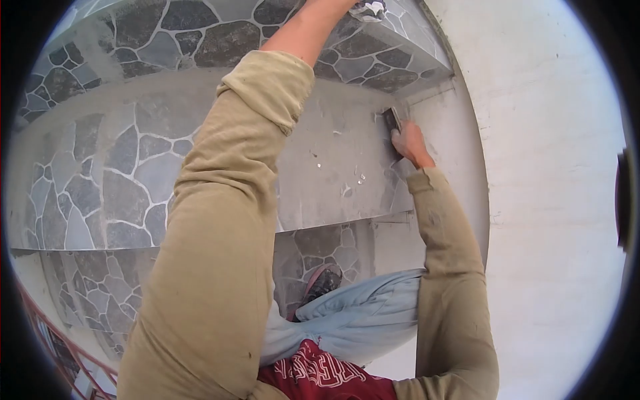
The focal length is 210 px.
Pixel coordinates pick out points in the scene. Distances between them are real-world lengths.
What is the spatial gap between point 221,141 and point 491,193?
47.0 centimetres

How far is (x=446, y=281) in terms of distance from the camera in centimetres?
28.4

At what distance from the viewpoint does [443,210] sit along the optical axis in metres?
0.339

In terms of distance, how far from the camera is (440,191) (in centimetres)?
34.6

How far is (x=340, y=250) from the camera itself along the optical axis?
71.2cm

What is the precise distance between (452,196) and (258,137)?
0.351m

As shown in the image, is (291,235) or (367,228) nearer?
(291,235)

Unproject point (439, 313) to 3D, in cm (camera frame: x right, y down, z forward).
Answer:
(19.6, 18.2, 25.2)

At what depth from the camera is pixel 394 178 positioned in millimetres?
535

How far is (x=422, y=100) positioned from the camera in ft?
1.579

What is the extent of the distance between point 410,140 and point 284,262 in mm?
495

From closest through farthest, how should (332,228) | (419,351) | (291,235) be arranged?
(419,351) → (291,235) → (332,228)

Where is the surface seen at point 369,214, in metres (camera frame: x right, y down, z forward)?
(0.124, 0.034, 0.489)

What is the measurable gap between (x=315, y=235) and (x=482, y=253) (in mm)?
499

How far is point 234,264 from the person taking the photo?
122 mm

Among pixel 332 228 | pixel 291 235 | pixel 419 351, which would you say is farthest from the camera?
pixel 332 228

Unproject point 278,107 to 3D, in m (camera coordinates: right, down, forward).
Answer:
(-0.035, -0.084, 0.168)

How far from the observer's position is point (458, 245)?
304mm

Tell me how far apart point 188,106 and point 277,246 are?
47.3 centimetres

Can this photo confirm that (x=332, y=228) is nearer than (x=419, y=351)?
No

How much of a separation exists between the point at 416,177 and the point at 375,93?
0.289 meters

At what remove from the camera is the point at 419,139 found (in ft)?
1.343

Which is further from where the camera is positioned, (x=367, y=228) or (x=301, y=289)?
(x=367, y=228)
